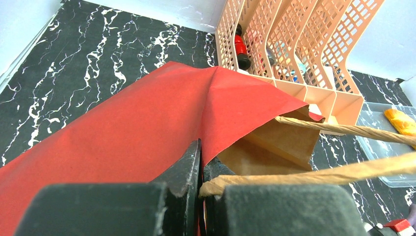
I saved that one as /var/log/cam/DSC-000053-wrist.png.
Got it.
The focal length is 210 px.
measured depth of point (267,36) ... 494 mm
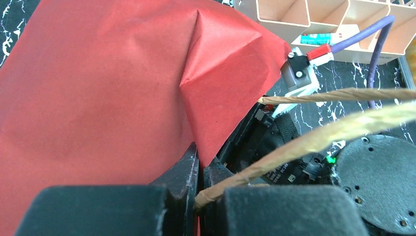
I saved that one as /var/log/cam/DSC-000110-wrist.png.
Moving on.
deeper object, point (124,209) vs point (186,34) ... Point (186,34)
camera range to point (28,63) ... 155 mm
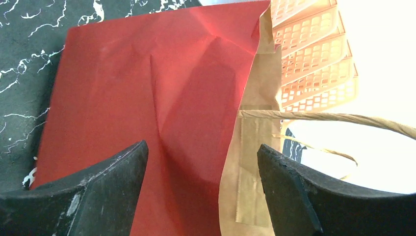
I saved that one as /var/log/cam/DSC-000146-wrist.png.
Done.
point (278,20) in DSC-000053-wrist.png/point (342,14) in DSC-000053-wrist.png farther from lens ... Point (278,20) in DSC-000053-wrist.png
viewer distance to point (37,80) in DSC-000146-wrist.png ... 286 mm
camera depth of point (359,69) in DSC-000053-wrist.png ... 738 mm
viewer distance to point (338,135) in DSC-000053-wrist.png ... 533 mm
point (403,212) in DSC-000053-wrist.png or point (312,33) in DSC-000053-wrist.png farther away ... Point (312,33) in DSC-000053-wrist.png
